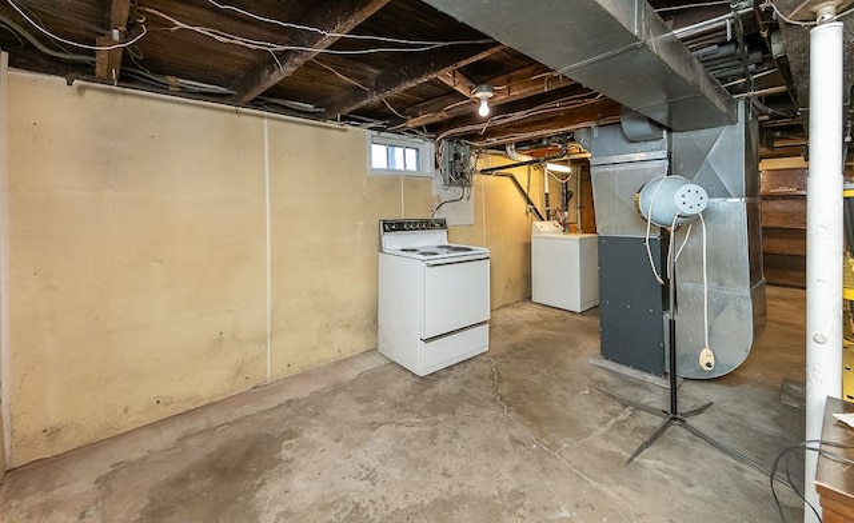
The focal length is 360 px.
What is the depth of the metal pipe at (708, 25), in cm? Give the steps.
Edges: (674, 35), (751, 11)
Actual size ≈ 33.7 cm
Apparent size = √((751 - 674)² + (35 - 11)²) = 81 px
Depth = focal length · actual size / apparent size = 360 · 33.7 / 81 = 149.8 cm
